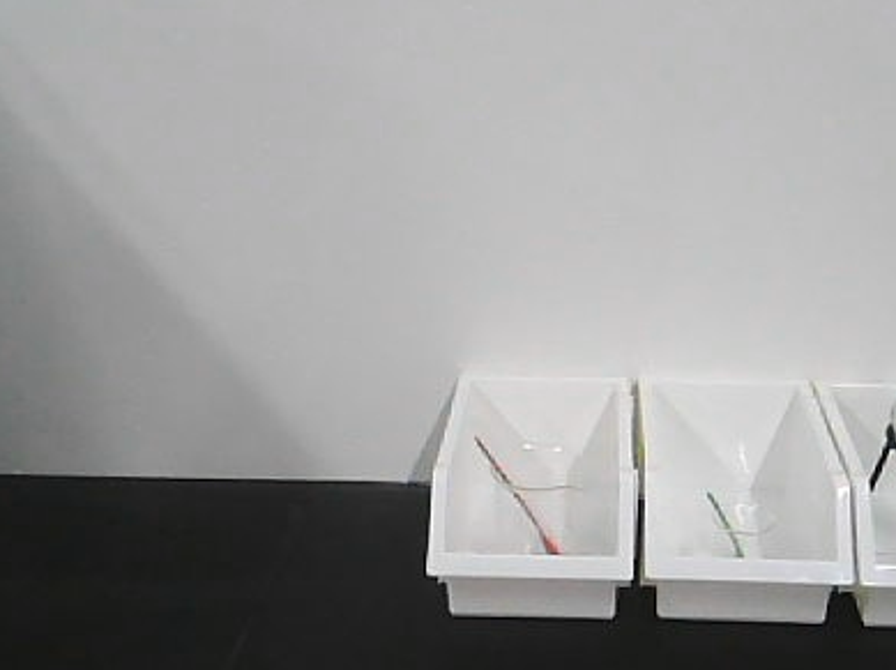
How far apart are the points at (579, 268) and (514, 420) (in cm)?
15.3
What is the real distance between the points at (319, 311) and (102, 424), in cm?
24.8
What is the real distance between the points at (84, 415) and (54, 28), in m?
0.35
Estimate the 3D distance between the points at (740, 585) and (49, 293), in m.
0.66
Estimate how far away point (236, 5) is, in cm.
91.0
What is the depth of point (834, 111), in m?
0.93
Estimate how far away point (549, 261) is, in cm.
98.4
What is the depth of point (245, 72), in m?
0.93
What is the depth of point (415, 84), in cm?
92.8
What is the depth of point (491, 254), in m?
0.98
